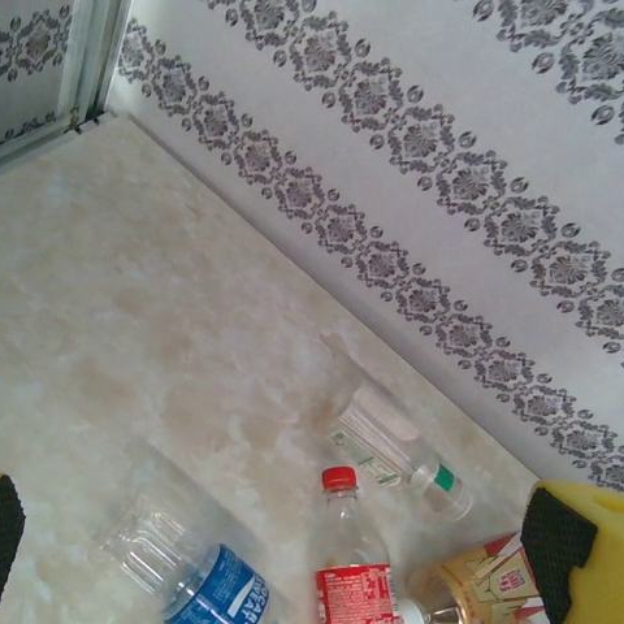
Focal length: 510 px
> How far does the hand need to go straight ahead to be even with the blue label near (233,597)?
Around 15.2cm forward.
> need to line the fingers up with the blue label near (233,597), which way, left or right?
Left, I think.
